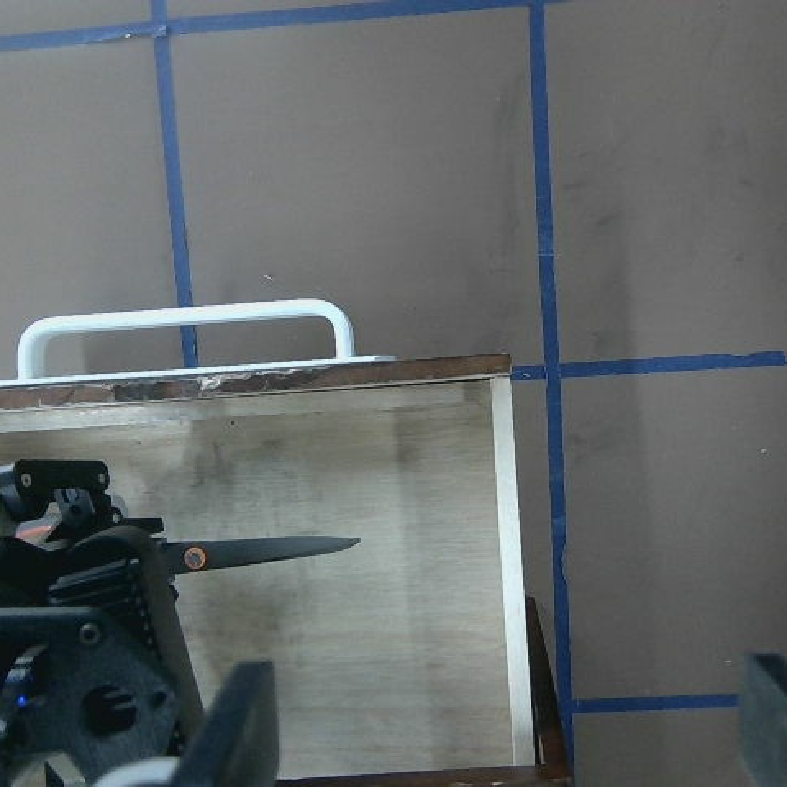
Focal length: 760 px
The smooth white bar handle: left or right of the hand? left
How much does the wrist need to advance for the fingertips to be even with the smooth white bar handle, in inches? Digits only. 9.0
